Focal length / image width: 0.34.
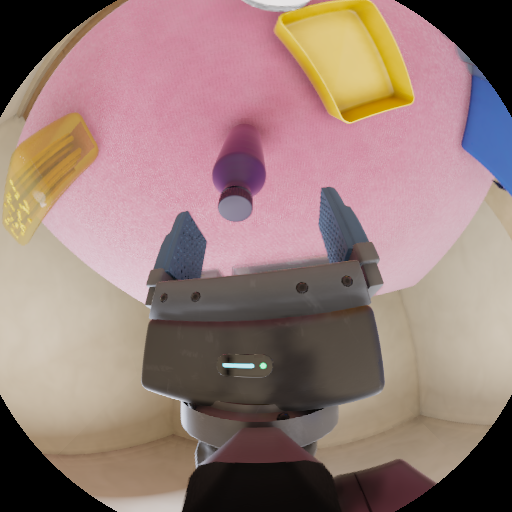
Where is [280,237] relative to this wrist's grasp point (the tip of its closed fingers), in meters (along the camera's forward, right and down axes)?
(0.430, 0.079, -0.030)

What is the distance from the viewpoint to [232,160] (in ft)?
0.56

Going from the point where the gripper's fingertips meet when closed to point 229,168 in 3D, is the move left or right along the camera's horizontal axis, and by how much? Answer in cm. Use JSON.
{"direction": "left", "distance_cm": 2.9}

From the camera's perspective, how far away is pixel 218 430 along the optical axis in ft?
0.10

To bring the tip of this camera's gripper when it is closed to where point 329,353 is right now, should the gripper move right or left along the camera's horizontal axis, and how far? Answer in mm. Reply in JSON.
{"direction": "right", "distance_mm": 23}

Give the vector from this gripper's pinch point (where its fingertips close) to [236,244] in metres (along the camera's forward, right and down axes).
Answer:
(0.456, -0.065, -0.009)

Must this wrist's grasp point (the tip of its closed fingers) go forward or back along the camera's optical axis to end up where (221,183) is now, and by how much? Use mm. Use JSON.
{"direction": "forward", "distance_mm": 52}

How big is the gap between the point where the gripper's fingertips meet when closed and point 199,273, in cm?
6.1

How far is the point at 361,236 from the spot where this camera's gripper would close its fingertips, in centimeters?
7.6

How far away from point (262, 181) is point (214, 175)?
5.7cm

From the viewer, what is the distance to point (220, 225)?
0.51 m

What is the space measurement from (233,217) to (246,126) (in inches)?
8.41

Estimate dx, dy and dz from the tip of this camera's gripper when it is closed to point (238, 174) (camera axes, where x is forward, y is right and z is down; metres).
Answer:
(0.042, -0.019, -0.056)

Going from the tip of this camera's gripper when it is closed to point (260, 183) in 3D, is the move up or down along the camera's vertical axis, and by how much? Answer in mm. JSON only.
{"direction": "up", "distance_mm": 55}

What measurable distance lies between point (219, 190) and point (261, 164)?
0.191ft

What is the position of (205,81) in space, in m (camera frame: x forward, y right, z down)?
(0.194, -0.091, -0.315)

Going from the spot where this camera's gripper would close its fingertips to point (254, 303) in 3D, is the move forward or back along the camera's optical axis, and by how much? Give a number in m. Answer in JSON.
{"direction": "back", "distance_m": 0.065}

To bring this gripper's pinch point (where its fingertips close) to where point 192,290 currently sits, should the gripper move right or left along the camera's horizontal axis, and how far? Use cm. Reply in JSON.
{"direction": "left", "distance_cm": 2.8}

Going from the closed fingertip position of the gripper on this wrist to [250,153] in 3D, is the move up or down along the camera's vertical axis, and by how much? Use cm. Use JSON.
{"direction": "up", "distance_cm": 8.8}

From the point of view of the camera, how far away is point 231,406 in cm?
4.1
